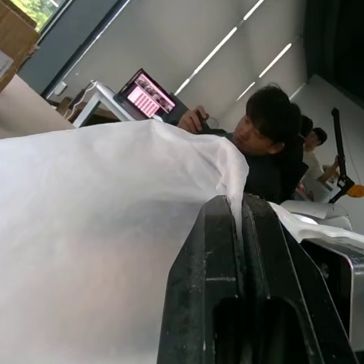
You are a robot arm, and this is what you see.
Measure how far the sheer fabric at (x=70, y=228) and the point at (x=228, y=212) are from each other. 52 mm
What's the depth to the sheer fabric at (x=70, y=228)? 99 mm
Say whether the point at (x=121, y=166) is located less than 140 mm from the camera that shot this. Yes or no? yes
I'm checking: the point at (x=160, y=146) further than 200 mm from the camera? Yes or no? no
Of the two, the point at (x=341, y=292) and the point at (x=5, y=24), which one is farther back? the point at (x=5, y=24)
